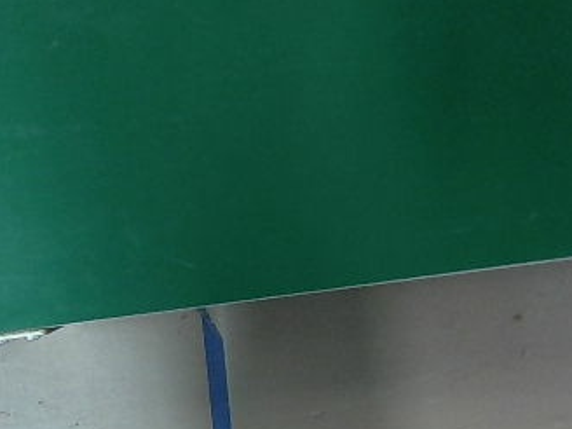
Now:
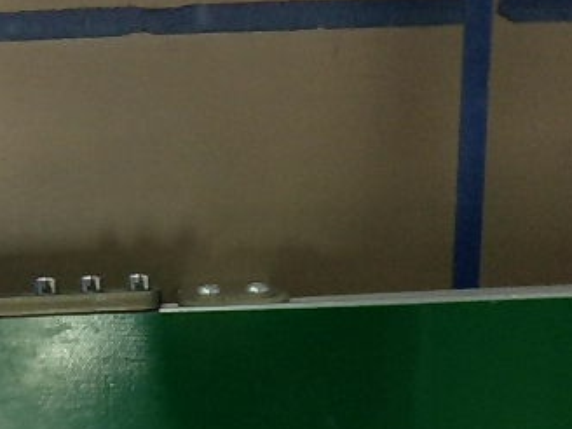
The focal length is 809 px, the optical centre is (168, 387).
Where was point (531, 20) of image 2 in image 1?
out of view
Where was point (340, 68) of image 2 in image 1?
out of view
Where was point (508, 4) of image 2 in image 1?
out of view
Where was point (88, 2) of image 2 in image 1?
out of view
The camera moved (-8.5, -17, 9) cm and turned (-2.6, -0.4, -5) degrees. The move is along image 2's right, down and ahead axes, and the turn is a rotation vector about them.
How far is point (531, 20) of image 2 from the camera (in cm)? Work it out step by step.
Match in image 1: out of view, so can't triangulate
Depth ≈ 28.6 cm
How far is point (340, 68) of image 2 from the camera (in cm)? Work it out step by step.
Match in image 1: out of view, so can't triangulate
Depth ≈ 29.1 cm
